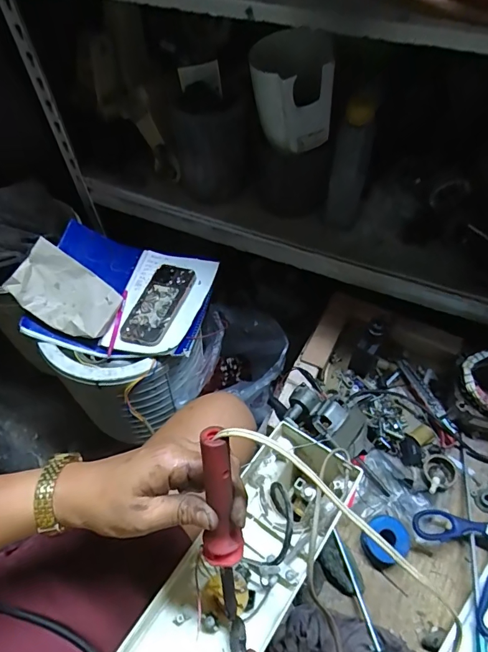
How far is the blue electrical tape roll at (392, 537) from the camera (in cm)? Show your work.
Opposite edges: (378, 515), (405, 557)
Physical size ≈ 6.3 cm
Size in pixels = √((405 − 378)² + (557 − 515)²) = 50 px
Focal length ≈ 420 px
Distance from the camera = focal length × physical size ÷ size in pixels = 420 × 6.3 ÷ 50 = 52.9 cm
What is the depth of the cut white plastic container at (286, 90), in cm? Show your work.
Opposite edges: (292, 28), (292, 153)
Physical size ≈ 19.4 cm
Size in pixels = 153 − 28 = 125 px
Distance from the camera = focal length × physical size ÷ size in pixels = 420 × 19.4 ÷ 125 = 65.2 cm
